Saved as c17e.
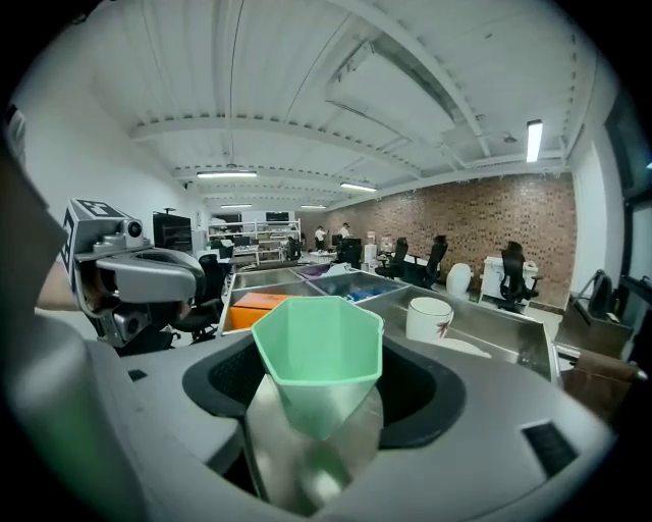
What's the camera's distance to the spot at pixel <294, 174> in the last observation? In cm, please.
369 cm
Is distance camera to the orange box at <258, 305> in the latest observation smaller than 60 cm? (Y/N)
Y
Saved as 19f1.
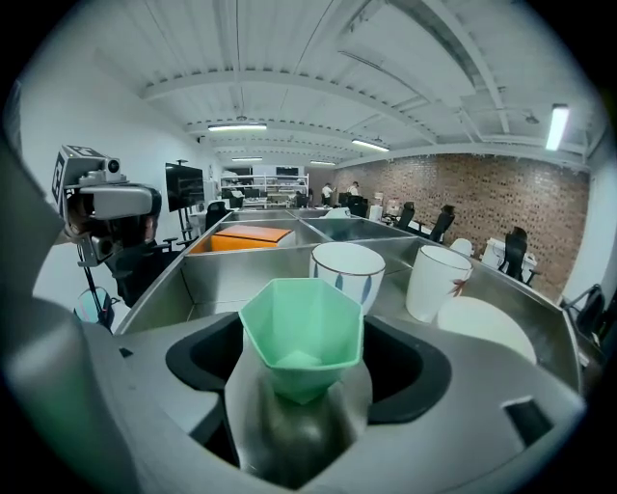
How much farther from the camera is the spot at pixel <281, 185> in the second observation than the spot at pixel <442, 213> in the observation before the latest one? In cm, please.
230 cm
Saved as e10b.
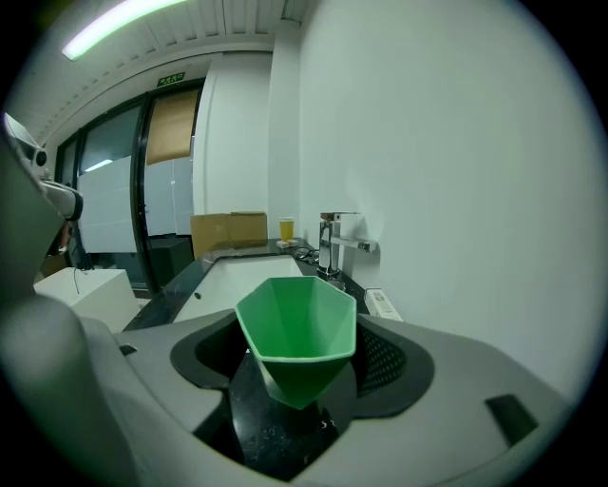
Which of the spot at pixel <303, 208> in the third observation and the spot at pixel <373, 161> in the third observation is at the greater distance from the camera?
The spot at pixel <303, 208> in the third observation
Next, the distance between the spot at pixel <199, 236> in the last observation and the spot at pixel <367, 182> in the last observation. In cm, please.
121 cm
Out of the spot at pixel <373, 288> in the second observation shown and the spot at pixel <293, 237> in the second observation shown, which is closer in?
The spot at pixel <373, 288> in the second observation shown
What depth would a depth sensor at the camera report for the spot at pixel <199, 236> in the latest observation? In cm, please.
103 cm
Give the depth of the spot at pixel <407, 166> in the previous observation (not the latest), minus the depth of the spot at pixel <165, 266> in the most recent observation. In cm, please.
192 cm
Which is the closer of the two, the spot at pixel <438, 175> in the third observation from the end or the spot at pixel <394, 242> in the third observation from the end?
The spot at pixel <438, 175> in the third observation from the end
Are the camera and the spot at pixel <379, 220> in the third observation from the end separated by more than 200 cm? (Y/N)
Y
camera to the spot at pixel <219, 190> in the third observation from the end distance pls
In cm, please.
423 cm
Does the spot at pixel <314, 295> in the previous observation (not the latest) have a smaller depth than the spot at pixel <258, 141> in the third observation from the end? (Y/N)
Y
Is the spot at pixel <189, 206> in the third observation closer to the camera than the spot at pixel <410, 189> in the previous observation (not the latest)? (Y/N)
Y
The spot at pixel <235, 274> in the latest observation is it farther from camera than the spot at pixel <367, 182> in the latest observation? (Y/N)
Y
